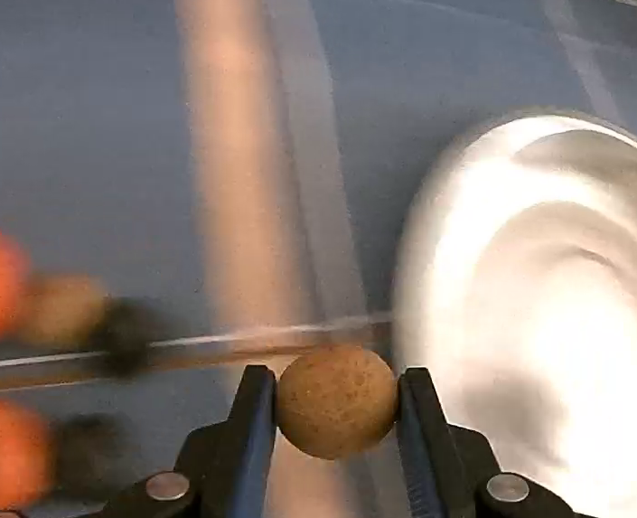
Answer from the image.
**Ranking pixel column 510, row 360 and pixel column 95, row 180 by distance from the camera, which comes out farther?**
pixel column 510, row 360

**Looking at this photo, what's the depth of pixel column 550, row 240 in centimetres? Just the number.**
26.2

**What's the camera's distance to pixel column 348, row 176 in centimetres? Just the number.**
23.4

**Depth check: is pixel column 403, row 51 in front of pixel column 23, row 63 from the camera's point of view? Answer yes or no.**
No

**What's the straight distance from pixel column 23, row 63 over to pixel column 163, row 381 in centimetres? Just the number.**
14.4

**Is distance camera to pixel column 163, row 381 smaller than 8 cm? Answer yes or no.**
No

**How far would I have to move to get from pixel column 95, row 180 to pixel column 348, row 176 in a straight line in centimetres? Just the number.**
10.4

